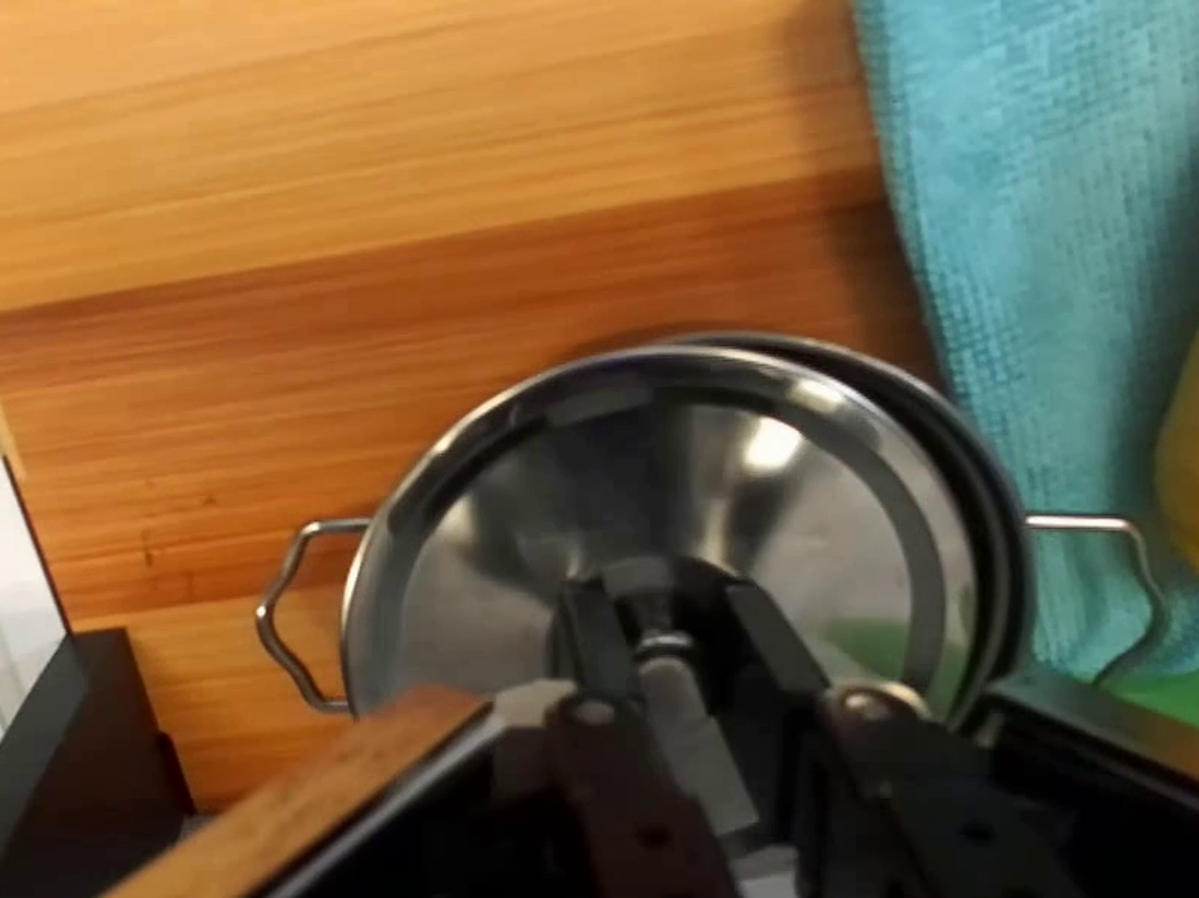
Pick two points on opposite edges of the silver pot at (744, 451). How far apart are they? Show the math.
True size ≈ 13.5 cm
Edges: (321, 520), (1136, 532)
Size in the image = √((1136 - 321)² + (532 - 520)²) = 815 px
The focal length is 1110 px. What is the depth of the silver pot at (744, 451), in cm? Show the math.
Distance = focal length × true size / size in the image = 1110 × 13.5 / 815 = 18.4 cm
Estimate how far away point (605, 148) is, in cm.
17.2
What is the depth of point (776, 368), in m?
0.16
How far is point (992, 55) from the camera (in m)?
0.15
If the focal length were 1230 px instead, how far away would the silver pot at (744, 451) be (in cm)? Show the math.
Distance = focal length × true size / size in the image = 1230 × 13.5 / 815 = 20.4 cm
